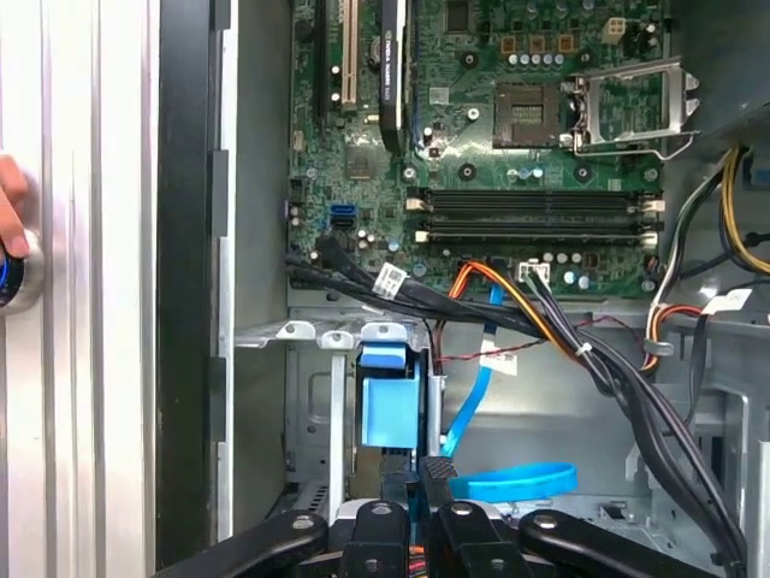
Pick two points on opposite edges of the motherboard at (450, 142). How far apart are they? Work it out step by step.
Physical size ≈ 22.9 cm
Edge pixels: (290, 137), (646, 150)
Size in the image = √((646 - 290)² + (150 - 137)²) = 356 px
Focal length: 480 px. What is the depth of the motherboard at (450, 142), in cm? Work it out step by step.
Distance = focal length × physical size / size in the image = 480 × 22.9 / 356 = 30.9 cm
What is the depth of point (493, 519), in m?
0.112
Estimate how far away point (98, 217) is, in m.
0.359
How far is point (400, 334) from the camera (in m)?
0.181
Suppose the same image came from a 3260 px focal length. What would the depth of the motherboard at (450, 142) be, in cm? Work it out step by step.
Distance = focal length × physical size / size in the image = 3260 × 22.9 / 356 = 209.7 cm
